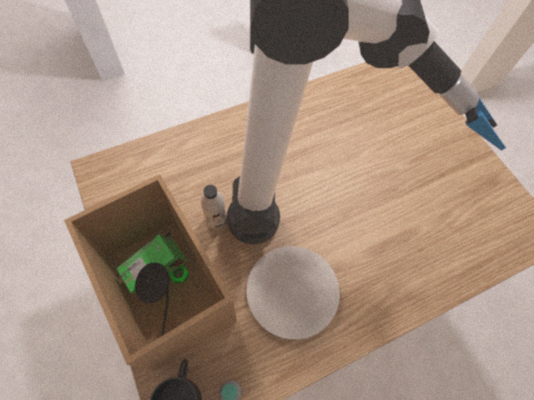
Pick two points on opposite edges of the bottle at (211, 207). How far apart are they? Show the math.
True size ≈ 4.9 cm
Edges: (203, 209), (224, 204)
Size in pixels = √((224 − 203)² + (209 − 204)²) = 22 px
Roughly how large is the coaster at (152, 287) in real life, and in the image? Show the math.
True size ≈ 8.3 cm
Edges: (152, 262), (152, 302)
Size in pixels = 302 − 262 = 40 px
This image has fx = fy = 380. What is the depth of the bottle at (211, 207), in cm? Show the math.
Distance from the camera = focal length × true size / size in pixels = 380 × 4.9 / 22 = 84.6 cm
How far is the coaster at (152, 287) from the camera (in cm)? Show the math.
Distance from the camera = focal length × true size / size in pixels = 380 × 8.3 / 40 = 78.9 cm
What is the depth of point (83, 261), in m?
0.698
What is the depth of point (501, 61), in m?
1.895
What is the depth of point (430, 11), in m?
2.389
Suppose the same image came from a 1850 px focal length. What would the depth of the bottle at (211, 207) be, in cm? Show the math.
Distance from the camera = focal length × true size / size in pixels = 1850 × 4.9 / 22 = 412.0 cm
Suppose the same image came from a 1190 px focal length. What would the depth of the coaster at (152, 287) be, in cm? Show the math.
Distance from the camera = focal length × true size / size in pixels = 1190 × 8.3 / 40 = 246.9 cm
